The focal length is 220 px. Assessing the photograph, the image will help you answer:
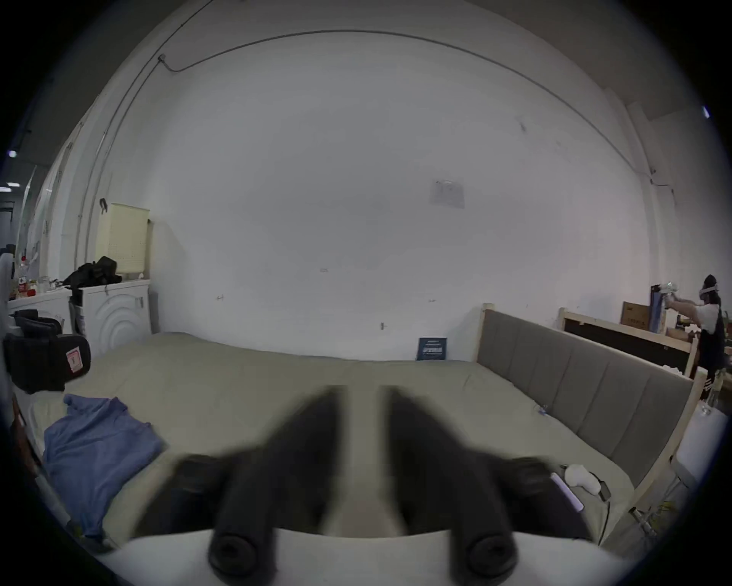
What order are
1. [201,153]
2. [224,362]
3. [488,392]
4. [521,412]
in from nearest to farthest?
[521,412]
[488,392]
[224,362]
[201,153]

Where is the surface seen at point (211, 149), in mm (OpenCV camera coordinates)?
(-1047, -974, 1003)

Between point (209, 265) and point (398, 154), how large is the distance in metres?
1.309

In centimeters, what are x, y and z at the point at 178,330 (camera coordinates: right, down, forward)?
(-128.7, 25.4, 110.7)

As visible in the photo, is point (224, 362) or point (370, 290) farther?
point (370, 290)

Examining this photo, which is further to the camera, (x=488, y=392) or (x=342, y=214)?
(x=342, y=214)

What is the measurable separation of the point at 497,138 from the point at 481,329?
4.355 feet

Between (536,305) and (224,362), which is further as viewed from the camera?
(536,305)

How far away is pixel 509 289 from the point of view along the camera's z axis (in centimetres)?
119.9

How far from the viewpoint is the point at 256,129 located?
1011 mm

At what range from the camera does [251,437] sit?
1.462ft

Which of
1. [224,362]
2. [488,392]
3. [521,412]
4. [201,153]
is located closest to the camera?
[521,412]

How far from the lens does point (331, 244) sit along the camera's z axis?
1.121m

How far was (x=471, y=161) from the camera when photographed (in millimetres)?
1108

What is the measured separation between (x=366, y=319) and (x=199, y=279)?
41.81 inches

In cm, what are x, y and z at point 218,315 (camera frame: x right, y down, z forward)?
(-89.5, 13.4, 111.5)

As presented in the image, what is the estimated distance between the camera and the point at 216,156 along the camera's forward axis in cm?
101.3

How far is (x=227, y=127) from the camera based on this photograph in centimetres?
98.9

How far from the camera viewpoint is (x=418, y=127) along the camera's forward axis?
1071 mm

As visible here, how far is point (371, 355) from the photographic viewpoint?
118.2 cm

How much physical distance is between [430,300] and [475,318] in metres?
0.325

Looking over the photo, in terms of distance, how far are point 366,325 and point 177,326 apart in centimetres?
128.9

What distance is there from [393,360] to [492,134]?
1.652m
